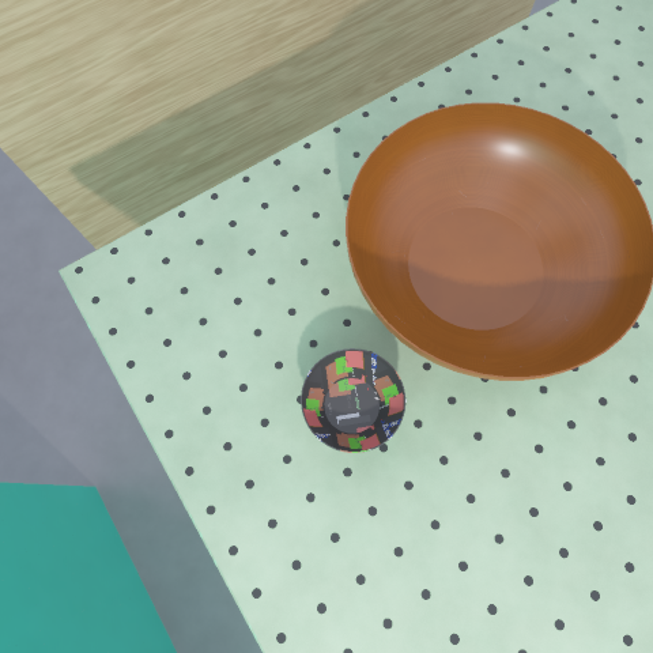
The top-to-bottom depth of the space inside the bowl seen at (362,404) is 30 millimeters.
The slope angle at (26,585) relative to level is 90 deg.
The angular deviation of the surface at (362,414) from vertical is 90 deg.
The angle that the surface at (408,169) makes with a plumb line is 43 deg.
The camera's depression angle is 72 deg.
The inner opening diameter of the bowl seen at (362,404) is 83 millimeters.
